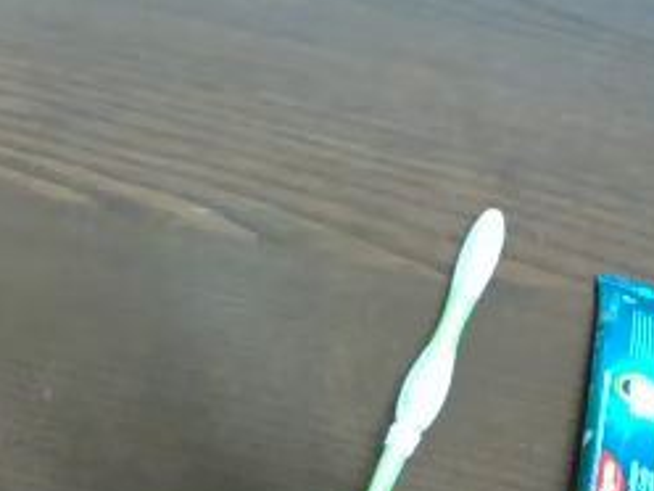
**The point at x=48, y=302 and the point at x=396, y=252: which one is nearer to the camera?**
point at x=48, y=302

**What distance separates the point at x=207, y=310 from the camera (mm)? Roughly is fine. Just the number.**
286

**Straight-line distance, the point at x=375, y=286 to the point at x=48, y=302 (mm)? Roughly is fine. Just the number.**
114

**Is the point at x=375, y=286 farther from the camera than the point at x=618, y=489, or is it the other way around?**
point at x=375, y=286

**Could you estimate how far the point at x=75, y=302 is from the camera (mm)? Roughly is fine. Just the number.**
277

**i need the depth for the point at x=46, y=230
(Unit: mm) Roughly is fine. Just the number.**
297

